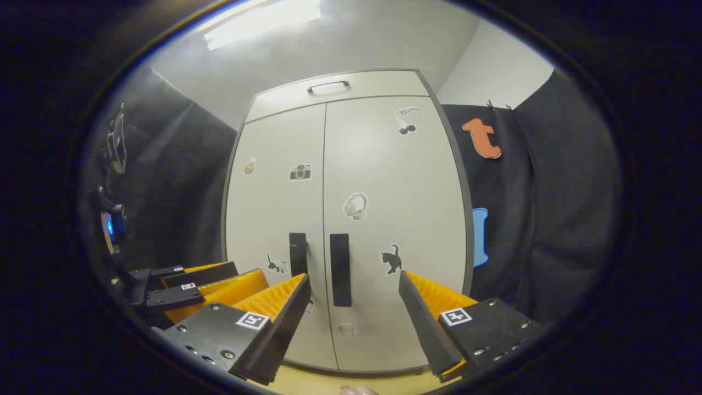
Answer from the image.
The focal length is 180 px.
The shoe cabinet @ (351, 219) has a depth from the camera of thirty-one centimetres.
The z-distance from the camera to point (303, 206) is thirty-three centimetres.
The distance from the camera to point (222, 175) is eighty-three centimetres.
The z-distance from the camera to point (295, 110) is thirty-nine centimetres.
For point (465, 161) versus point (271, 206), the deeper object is point (465, 161).
